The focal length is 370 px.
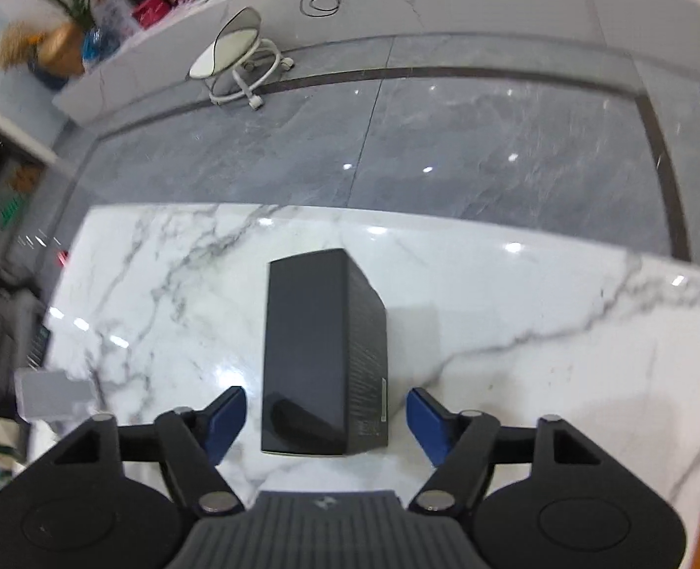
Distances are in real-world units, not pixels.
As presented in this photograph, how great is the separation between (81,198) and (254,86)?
103.2cm

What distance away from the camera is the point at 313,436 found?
0.12 metres

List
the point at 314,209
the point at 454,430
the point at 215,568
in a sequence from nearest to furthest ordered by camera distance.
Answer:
the point at 215,568 < the point at 454,430 < the point at 314,209

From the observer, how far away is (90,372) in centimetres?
34.7

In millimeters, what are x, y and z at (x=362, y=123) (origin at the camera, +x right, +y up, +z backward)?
(38, 428, -915)

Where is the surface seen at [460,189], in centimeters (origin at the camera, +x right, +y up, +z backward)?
(24.0, 20.5, -75.6)

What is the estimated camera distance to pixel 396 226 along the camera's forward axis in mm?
297

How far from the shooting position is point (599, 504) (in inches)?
1.83

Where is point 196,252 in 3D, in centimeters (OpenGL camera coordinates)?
(-16.0, 3.5, -36.2)

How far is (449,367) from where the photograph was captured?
24.4cm

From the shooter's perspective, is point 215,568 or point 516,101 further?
point 516,101

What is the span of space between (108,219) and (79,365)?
22.0cm

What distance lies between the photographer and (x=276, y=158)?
3.178 ft

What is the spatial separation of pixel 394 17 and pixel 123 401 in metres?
1.23

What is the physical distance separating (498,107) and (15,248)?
8.578 ft

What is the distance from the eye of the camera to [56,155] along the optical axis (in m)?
1.81

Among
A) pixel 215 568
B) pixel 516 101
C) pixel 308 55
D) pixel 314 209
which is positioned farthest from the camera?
pixel 308 55

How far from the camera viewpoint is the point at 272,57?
43.87 inches

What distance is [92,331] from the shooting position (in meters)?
0.39

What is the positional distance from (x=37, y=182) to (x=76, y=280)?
2.37 meters

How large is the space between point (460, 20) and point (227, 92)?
0.82 m

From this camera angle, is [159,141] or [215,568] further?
[159,141]

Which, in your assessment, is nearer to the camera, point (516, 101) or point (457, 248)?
point (457, 248)
